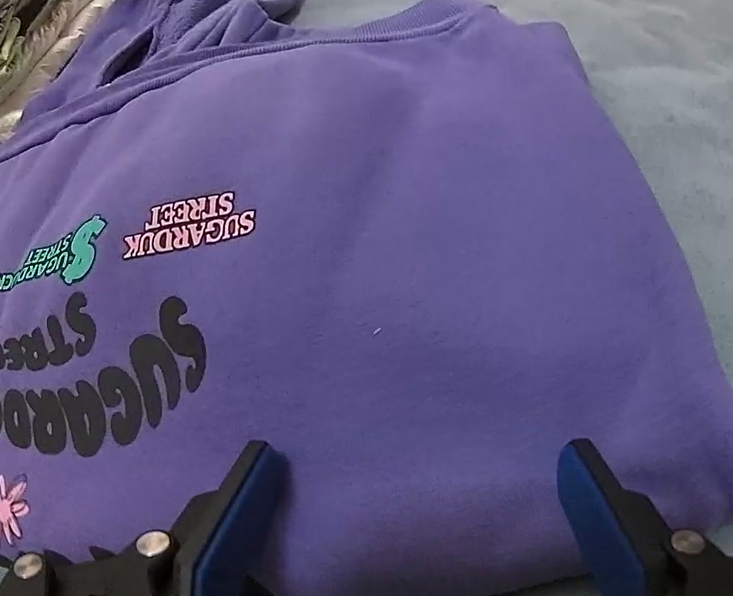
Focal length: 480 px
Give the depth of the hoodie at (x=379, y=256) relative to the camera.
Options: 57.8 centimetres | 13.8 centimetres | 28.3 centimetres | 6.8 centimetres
13.8 centimetres
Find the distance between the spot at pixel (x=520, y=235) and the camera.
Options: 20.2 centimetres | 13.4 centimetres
13.4 centimetres
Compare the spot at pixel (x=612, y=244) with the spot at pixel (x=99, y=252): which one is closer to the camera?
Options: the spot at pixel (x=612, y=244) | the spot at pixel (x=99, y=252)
the spot at pixel (x=612, y=244)
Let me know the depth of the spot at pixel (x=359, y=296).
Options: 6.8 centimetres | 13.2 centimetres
13.2 centimetres
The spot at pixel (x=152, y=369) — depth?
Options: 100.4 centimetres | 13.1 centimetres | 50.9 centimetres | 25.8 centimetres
13.1 centimetres
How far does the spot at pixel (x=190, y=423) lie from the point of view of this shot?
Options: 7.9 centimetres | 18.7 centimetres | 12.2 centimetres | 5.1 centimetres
12.2 centimetres
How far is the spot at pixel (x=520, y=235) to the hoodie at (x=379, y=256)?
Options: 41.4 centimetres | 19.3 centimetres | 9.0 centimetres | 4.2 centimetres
4.2 centimetres
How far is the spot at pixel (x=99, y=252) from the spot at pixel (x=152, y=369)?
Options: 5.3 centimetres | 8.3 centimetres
5.3 centimetres
